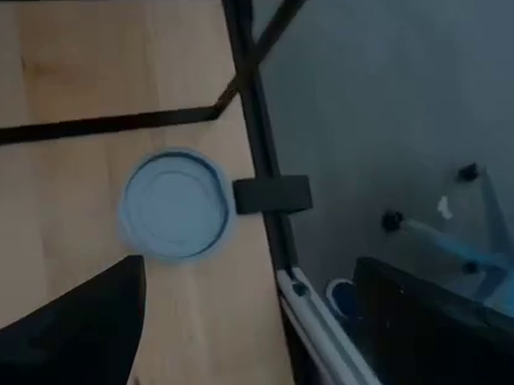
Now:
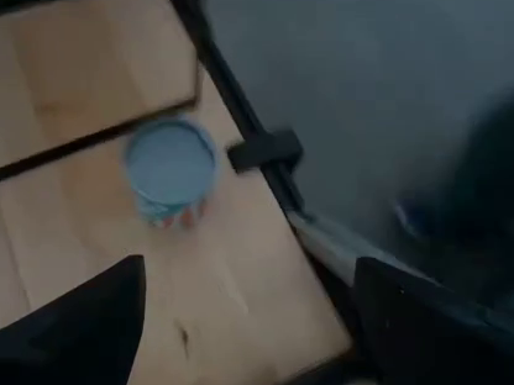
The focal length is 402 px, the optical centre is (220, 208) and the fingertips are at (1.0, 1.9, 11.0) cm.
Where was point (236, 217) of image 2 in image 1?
[224, 264]
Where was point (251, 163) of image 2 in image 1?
[256, 208]
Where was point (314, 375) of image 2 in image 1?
out of view
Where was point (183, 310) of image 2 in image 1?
[146, 356]
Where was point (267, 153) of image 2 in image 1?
[275, 202]
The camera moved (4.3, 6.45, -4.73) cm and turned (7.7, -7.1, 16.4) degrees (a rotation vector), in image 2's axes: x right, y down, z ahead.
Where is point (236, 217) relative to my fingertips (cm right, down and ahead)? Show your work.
Match in image 1: (224, 264)
Lens distortion: small
Without the rotation = (224, 264) rotated by (-7.7, 7.1, -16.4) degrees = (299, 310)
Disparity in y = 310 - 217 = 93 px
Pixels from centre = 310 - 208 = 102 px
Depth = (focal length * move down - pixels from centre * move ahead) / disparity = (402 * 6.45 - 102 * (-4.73)) / 93 = (2592.9 - (-482.46)) / 93 = 3075.36 / 93 = 33.1 cm
Right of the camera = (x - centre x) * depth / focal length = (236 - 220) * 33.1 / 402 = 1.3 cm
Down from the camera = (y - centre y) * depth / focal length = (217 - 208) * 33.1 / 402 = 0.7 cm
From the fingertips = (right, down, depth) - fingertips = (1.3, 0.7, 33.1) - (1.0, 1.9, 11.0) = (0.3, -1.2, 22.1) cm
Between the fingers? no
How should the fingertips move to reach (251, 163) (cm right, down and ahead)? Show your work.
Match in image 1: (256, 208)
Lens distortion: small
Without the rotation = (256, 208) rotated by (-7.7, 7.1, -16.4) degrees = (313, 244)
Disparity in y = 244 - 163 = 81 px
Pixels from centre = 244 - 208 = 36 px
Depth = (focal length * move down - pixels from centre * move ahead) / disparity = (402 * 6.45 - 36 * (-4.73)) / 81 = (2592.9 - (-170.28)) / 81 = 2763.18 / 81 = 34.1 cm
Right of the camera = (x - centre x) * depth / focal length = (251 - 220) * 34.1 / 402 = 2.6 cm
Down from the camera = (y - centre y) * depth / focal length = (163 - 208) * 34.1 / 402 = -3.8 cm
From the fingertips = (right, down, depth) - fingertips = (2.6, -3.8, 34.1) - (1.0, 1.9, 11.0) = (1.6, -5.7, 23.1) cm
Between the fingers? no
